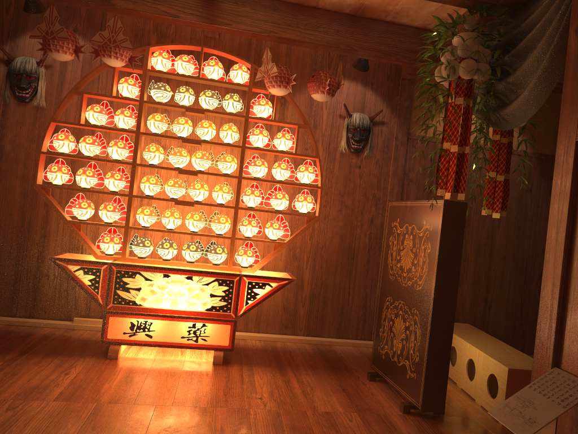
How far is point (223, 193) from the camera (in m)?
3.555
